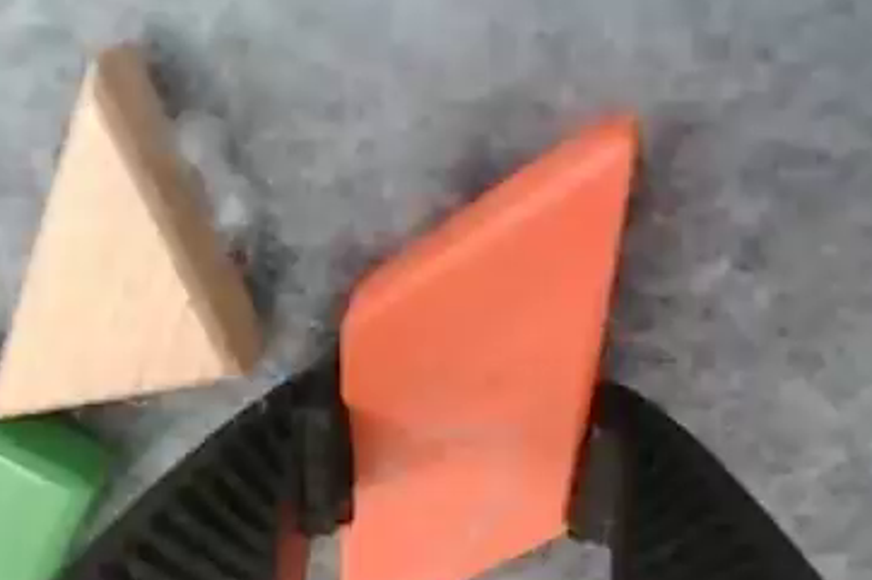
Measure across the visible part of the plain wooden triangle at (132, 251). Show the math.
Real size ≈ 2.1 cm
Edges: (40, 225), (243, 283)
Apparent size = √((243 - 40)² + (283 - 225)²) = 211 px
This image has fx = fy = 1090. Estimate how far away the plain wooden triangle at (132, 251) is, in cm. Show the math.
Depth = focal length × real size / apparent size = 1090 × 2.1 / 211 = 10.8 cm
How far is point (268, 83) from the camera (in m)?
0.109
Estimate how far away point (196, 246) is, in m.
0.114
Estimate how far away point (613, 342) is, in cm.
12.1
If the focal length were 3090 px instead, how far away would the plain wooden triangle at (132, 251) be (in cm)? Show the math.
Depth = focal length × real size / apparent size = 3090 × 2.1 / 211 = 30.8 cm
